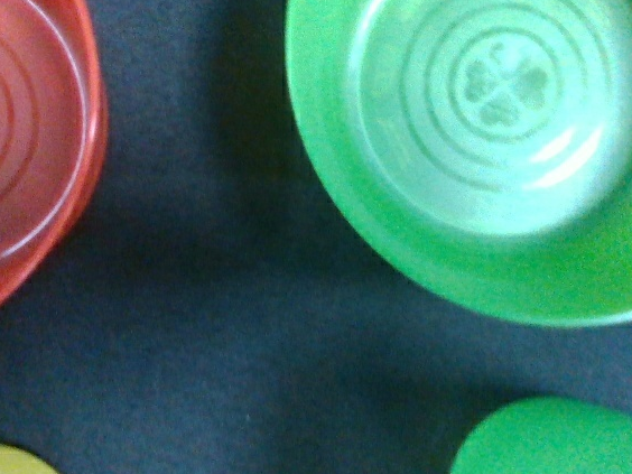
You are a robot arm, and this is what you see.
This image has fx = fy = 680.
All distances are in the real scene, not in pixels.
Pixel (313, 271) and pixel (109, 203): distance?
Roughly 0.061 metres.
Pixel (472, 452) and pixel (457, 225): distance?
Roughly 0.060 metres.
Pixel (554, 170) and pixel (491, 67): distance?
Roughly 0.034 metres.
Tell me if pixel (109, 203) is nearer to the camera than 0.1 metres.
No.
